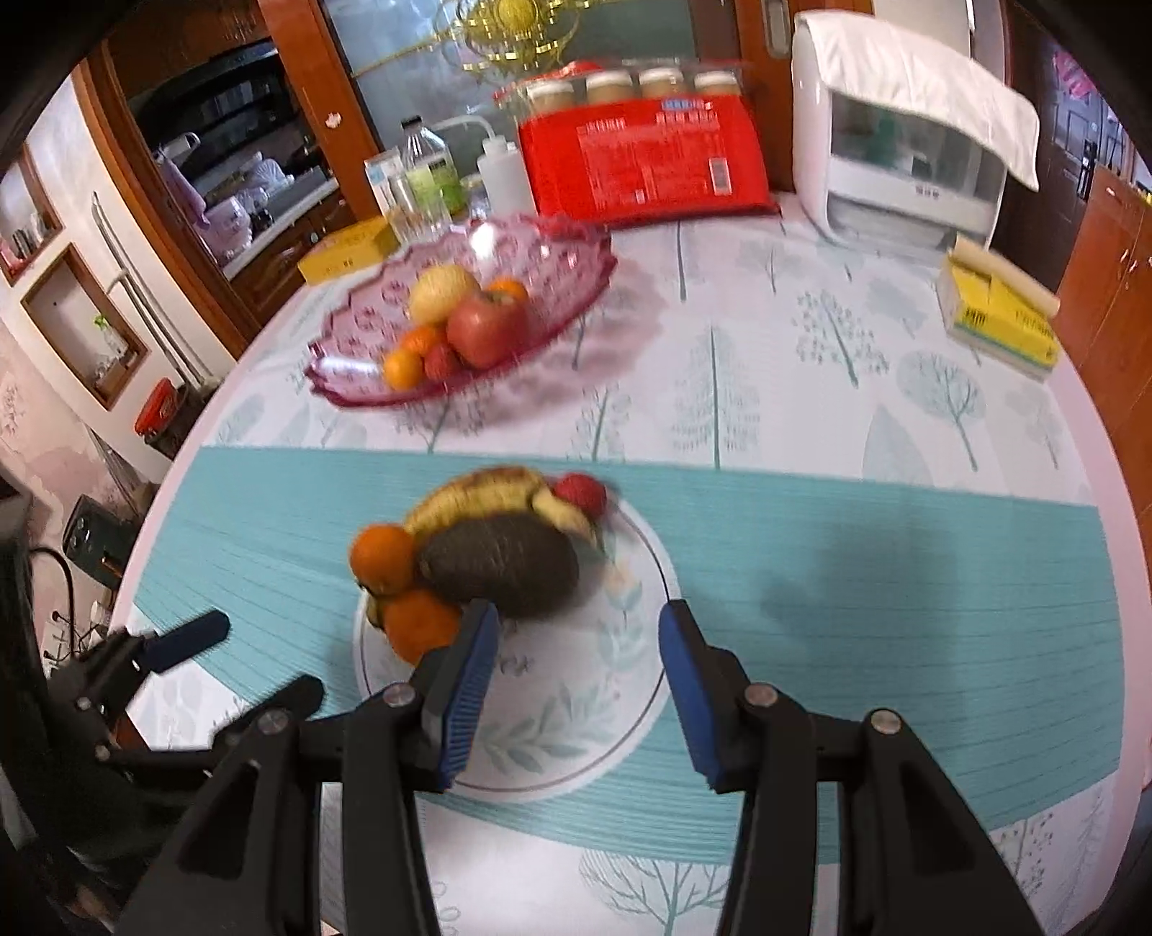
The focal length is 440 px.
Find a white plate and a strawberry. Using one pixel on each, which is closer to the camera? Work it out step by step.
White plate: pixel (577, 690), depth ≈ 21.5 cm
Strawberry: pixel (582, 492), depth ≈ 24.3 cm
Comparison: 21.5 < 24.3
Closer to the camera: white plate
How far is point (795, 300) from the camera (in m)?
0.340
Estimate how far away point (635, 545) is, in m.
0.252
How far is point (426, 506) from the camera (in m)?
0.255
